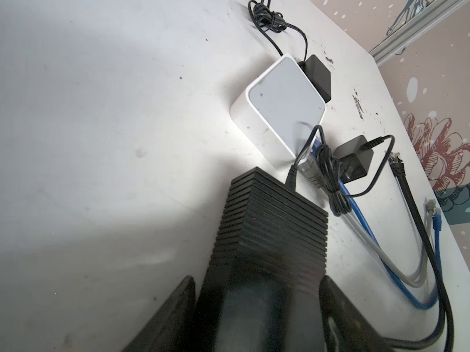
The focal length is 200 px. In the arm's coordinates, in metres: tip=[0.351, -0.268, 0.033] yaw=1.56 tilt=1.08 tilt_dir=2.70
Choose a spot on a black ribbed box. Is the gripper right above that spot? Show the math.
Black ribbed box: pixel (258, 307)
Spot straight below the gripper: (255, 286)
Error right in the picture ~ -0.002 m
Error up in the picture ~ -0.007 m
Picture right, in the arm's axes = (cos(yaw), sin(yaw)) = (cos(1.56), sin(1.56)) = (0.011, 1.000)
Picture up, in the arm's axes = (-sin(yaw), cos(yaw)) = (-1.000, 0.011)
Move = error right * picture right + error up * picture up = -0.002 * (0.011, 1.000) + (-0.007) * (-1.000, 0.011) = (0.007, -0.002) m
Target = tip + move = (0.351, -0.268) + (0.007, -0.002) = (0.358, -0.270) m
Length of the move = sqrt(0.007**2 + (-0.002)**2) = 0.007 m
Lined up (within 0.02 m)? 0.007 < 0.02, so yes
